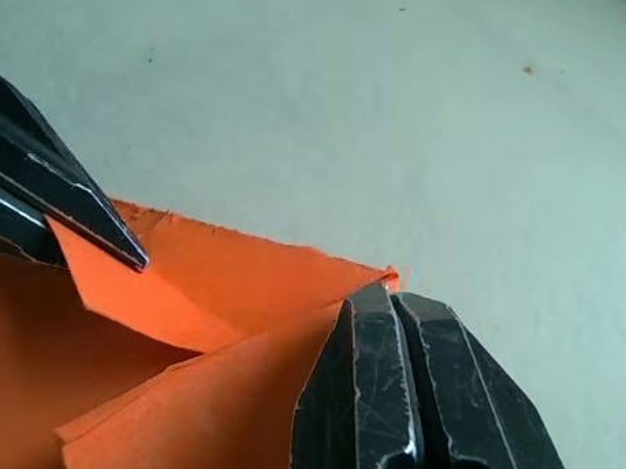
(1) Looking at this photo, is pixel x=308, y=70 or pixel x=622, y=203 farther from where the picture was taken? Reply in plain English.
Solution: The farther one is pixel x=308, y=70.
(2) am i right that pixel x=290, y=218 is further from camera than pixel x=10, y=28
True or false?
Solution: false
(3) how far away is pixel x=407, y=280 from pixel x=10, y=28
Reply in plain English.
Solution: It's about 140 mm.
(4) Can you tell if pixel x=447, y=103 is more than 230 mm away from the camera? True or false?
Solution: false
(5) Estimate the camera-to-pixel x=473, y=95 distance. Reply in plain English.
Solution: Around 157 mm.
